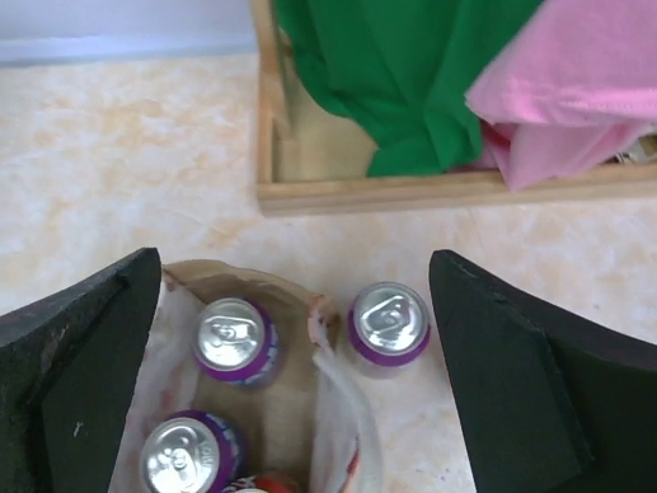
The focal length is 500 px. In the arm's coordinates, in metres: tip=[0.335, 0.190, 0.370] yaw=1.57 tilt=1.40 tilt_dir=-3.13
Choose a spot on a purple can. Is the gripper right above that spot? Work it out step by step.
Purple can: at (235, 343)
Going straight down, the gripper lands at: (327, 407)
Gap right in the picture ≈ -0.065 m
Gap up in the picture ≈ 0.032 m
Picture right, in the arm's axes = (cos(yaw), sin(yaw)) = (cos(1.57), sin(1.57)) = (0.001, 1.000)
Picture up, in the arm's axes = (-sin(yaw), cos(yaw)) = (-1.000, 0.001)
Move = gap right × picture right + gap up × picture up = -0.065 × (0.001, 1.000) + 0.032 × (-1.000, 0.001) = (-0.032, -0.065) m
New position = tip + move = (0.335, 0.190) + (-0.032, -0.065) = (0.303, 0.125) m
Length of the move = √((-0.032)² + (-0.065)²) = 0.072 m
Lined up (within 0.02 m)? 0.072 ≥ 0.02, so no
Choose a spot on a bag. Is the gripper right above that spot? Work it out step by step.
Bag: at (309, 426)
Going straight down, the gripper lands at: (327, 407)
Gap right in the picture ≈ -0.017 m
Gap up in the picture ≈ -0.016 m
Picture right, in the arm's axes = (cos(yaw), sin(yaw)) = (cos(1.57), sin(1.57)) = (0.001, 1.000)
Picture up, in the arm's axes = (-sin(yaw), cos(yaw)) = (-1.000, 0.001)
Move = gap right × picture right + gap up × picture up = -0.017 × (0.001, 1.000) + (-0.016) × (-1.000, 0.001) = (0.016, -0.017) m
New position = tip + move = (0.335, 0.190) + (0.016, -0.017) = (0.351, 0.173) m
Length of the move = √(0.016² + (-0.017)²) = 0.023 m
Lined up (within 0.02 m)? 0.023 ≥ 0.02, so no
